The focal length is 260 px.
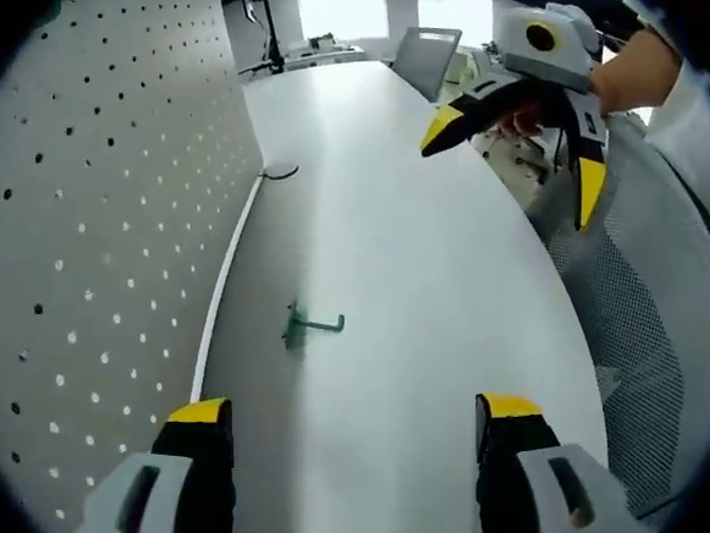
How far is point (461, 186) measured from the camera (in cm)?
31.3

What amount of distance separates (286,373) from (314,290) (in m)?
0.078

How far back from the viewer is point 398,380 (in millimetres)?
172

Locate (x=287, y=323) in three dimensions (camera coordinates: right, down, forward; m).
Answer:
(-0.052, 0.043, 0.192)

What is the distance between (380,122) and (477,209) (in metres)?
0.308

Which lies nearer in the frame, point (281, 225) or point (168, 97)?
point (168, 97)

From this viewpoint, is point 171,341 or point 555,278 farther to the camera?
point 555,278

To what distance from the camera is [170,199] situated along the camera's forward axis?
160 millimetres

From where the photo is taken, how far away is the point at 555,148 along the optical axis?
0.860 m

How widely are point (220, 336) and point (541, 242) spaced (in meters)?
0.377

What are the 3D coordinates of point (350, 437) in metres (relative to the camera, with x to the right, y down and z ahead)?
(-0.003, 0.116, 0.149)

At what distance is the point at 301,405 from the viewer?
165 mm

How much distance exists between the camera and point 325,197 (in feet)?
1.032

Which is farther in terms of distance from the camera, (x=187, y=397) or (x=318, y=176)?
(x=318, y=176)

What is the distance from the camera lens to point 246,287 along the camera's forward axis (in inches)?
9.27

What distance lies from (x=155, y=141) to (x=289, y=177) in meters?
0.231

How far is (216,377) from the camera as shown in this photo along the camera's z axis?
0.589ft

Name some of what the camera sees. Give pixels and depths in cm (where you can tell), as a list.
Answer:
- white table (422,300): 21.3 cm
- pegboard (92,226)
